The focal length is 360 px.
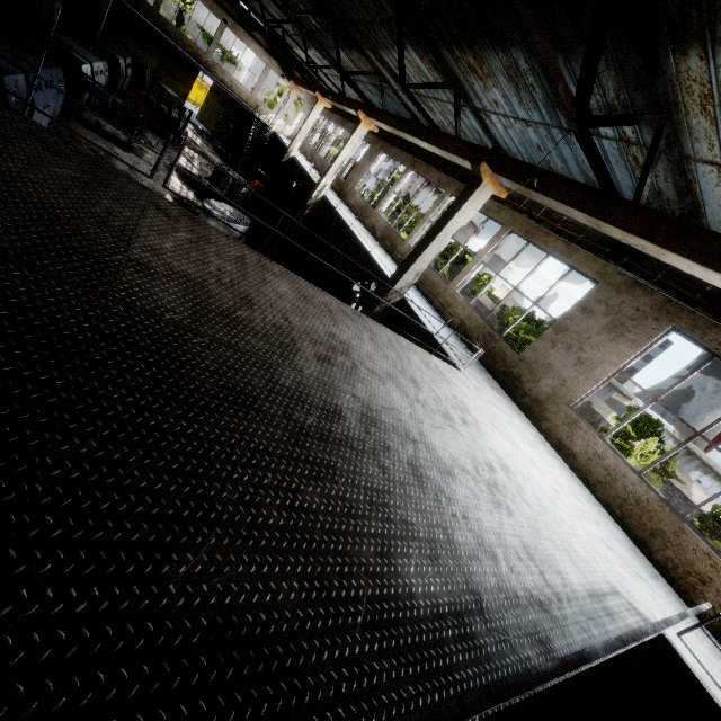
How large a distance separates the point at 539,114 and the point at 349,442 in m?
10.1

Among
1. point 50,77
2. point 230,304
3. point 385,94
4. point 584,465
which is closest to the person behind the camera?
point 230,304

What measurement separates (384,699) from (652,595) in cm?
591

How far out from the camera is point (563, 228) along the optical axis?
33.6 feet

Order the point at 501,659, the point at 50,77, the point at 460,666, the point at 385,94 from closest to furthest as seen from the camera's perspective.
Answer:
the point at 460,666 < the point at 501,659 < the point at 50,77 < the point at 385,94

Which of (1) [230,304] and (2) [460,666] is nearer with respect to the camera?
(2) [460,666]

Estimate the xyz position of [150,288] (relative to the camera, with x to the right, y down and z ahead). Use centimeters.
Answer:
(-162, -55, 278)

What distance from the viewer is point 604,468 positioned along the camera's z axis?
764 cm

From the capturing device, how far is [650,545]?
670cm

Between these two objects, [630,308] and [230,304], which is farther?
[630,308]

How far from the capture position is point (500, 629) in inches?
100.0

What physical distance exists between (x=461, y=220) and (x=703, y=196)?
4.70 metres

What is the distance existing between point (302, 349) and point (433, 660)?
2664mm

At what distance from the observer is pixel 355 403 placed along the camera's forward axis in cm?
360

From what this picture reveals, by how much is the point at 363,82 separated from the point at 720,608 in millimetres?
24869

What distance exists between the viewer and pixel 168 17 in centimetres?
4322

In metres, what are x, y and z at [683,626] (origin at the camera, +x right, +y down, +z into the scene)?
(4.64, 3.83, 5.18)

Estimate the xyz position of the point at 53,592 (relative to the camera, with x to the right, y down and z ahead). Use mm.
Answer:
(-1020, 769, 1198)

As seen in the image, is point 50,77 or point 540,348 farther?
point 50,77

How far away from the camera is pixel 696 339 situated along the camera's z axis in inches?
286

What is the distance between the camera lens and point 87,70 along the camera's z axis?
15734 millimetres

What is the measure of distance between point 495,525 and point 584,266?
849cm

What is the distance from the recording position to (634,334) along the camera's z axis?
809cm
